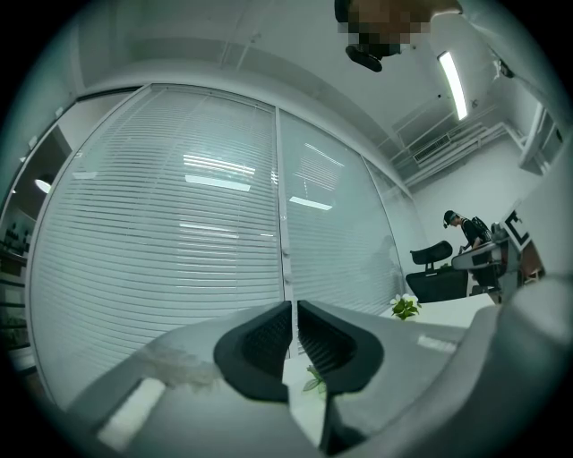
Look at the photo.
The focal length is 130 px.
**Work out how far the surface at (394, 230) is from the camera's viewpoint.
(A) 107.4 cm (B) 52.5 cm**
(A) 107.4 cm

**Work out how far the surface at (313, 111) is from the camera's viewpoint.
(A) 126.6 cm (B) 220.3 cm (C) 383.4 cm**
(A) 126.6 cm

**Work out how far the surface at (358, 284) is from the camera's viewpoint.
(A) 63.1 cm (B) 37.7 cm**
(A) 63.1 cm

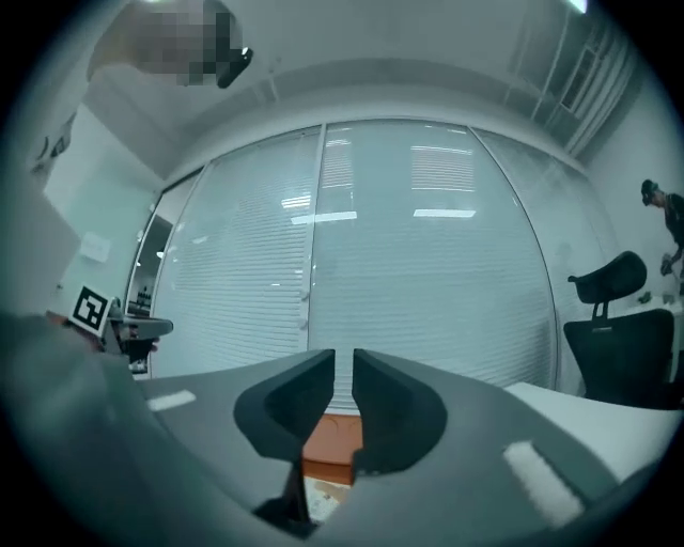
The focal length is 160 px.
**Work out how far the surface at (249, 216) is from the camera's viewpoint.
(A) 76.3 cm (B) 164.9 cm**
(A) 76.3 cm

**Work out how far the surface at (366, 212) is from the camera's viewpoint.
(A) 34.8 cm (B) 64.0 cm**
(B) 64.0 cm

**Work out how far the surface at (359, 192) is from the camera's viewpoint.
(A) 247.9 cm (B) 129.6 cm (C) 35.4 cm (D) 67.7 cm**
(D) 67.7 cm

